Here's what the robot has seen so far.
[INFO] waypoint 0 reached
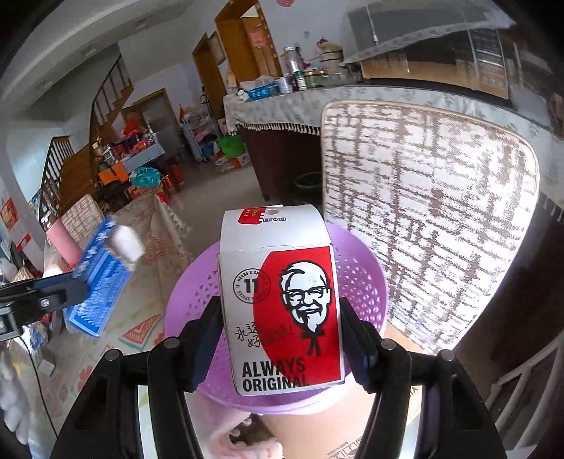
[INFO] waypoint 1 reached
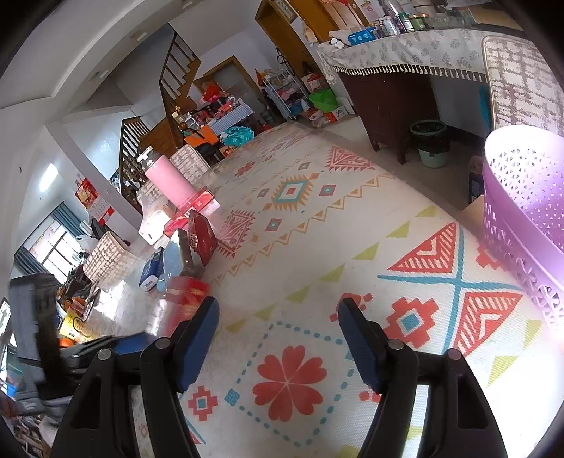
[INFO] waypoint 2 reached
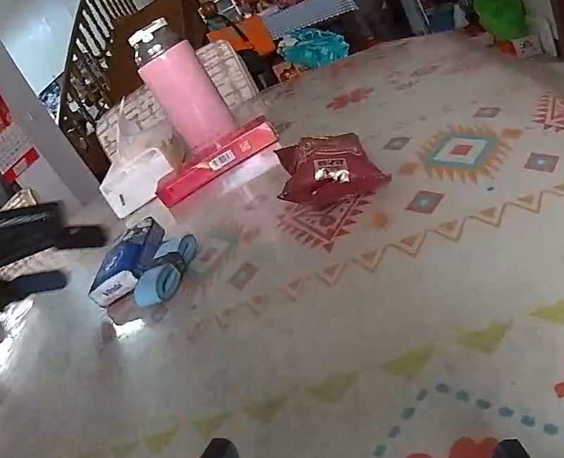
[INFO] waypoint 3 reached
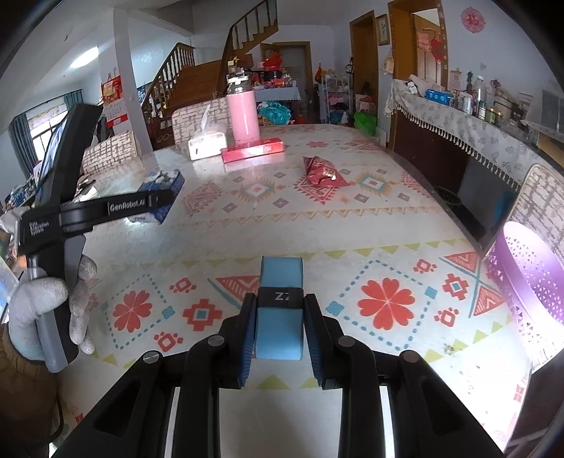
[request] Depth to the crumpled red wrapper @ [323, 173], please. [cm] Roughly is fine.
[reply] about 29 cm
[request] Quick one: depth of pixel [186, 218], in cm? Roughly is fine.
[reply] about 30 cm
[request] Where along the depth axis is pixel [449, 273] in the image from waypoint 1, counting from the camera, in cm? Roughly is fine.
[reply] about 11 cm
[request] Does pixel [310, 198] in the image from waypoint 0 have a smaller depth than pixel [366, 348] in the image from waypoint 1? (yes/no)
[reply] no
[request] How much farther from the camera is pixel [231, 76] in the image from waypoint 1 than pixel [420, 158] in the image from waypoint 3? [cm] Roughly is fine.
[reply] 243 cm
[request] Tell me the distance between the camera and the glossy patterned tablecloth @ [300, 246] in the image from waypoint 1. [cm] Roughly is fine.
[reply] about 20 cm
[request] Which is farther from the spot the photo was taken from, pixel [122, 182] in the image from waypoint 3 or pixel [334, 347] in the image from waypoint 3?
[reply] pixel [122, 182] in the image from waypoint 3
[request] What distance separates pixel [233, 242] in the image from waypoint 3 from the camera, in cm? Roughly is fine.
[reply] about 25 cm
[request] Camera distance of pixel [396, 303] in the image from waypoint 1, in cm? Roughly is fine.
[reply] about 12 cm
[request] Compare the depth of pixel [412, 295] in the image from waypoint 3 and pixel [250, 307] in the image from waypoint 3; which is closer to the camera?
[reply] pixel [250, 307] in the image from waypoint 3
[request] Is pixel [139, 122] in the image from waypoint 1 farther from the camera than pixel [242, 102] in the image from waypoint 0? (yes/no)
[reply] yes
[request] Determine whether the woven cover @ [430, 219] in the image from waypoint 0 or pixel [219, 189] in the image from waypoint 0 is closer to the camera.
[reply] the woven cover @ [430, 219] in the image from waypoint 0
